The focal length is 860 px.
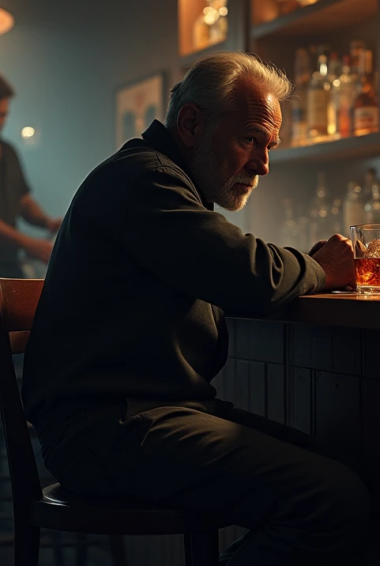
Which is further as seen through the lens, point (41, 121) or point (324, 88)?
point (41, 121)

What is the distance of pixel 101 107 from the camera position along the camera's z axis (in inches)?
176

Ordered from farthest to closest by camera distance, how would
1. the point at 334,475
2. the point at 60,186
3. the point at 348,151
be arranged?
1. the point at 60,186
2. the point at 348,151
3. the point at 334,475

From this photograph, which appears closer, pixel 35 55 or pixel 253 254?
pixel 253 254

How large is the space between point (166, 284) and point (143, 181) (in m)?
0.16

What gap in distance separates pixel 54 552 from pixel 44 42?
3.22 m

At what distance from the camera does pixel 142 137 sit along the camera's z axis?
1551 millimetres

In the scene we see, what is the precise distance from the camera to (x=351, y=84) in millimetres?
2797

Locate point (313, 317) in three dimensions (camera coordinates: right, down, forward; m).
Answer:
(0.18, 0.05, 1.26)

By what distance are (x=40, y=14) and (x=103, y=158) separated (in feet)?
4.15

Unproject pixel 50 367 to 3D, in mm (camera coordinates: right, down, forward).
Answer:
(-215, 131, 1337)

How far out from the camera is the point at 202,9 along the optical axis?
363 cm

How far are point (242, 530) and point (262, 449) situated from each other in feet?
1.81

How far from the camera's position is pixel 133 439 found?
4.05 feet

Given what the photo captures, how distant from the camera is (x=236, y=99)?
1.49 meters

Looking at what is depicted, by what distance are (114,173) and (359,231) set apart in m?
0.42

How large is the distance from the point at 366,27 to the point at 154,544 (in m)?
1.82

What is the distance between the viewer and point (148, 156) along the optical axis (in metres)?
1.36

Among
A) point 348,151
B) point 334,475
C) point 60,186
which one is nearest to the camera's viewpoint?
point 334,475

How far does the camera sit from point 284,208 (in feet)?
10.8

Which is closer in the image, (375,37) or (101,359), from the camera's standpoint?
(101,359)

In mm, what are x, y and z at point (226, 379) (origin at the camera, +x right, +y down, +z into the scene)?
(76, 201, 1813)

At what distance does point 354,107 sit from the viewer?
2.70 meters
